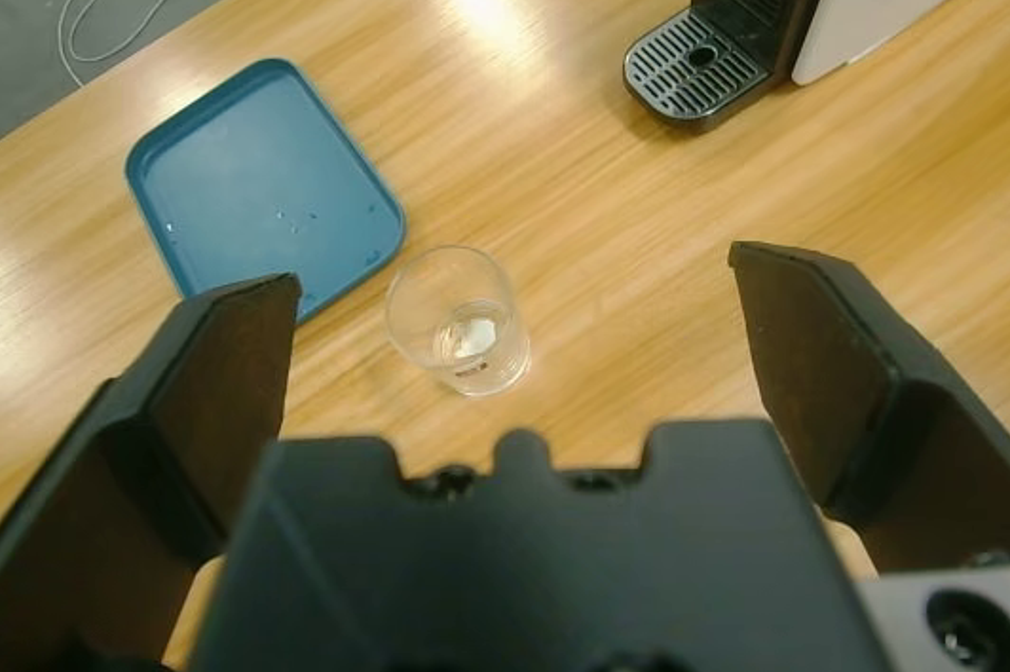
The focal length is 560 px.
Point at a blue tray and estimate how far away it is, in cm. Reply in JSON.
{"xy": [255, 185], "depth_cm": 45.2}
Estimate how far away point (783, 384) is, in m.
0.101
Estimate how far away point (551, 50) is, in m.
0.451
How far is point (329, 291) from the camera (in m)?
0.408
